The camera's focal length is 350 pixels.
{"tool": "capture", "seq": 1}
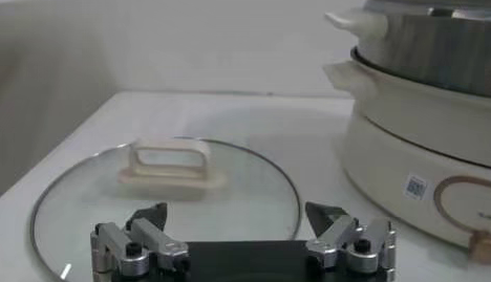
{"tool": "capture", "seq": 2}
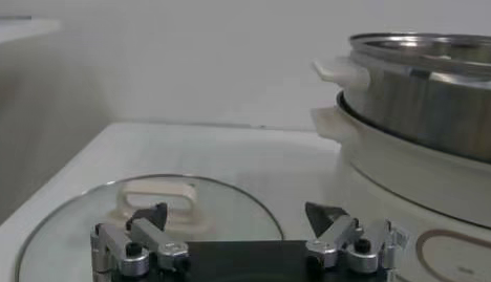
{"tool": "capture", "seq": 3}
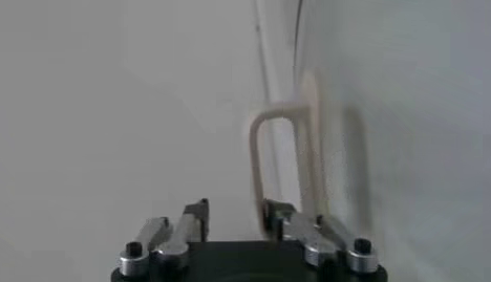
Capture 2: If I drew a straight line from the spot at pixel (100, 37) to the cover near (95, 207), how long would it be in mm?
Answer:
381
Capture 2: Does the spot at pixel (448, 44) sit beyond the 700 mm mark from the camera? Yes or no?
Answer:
no
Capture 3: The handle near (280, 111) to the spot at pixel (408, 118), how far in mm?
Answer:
90
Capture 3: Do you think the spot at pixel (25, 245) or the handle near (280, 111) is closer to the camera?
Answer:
handle near (280, 111)
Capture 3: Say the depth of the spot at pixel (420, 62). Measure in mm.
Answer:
145
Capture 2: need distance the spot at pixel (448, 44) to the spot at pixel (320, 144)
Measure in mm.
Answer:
268
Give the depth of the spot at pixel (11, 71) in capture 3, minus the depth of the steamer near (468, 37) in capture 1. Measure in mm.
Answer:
268
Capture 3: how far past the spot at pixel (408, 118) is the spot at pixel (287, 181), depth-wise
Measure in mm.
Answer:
359
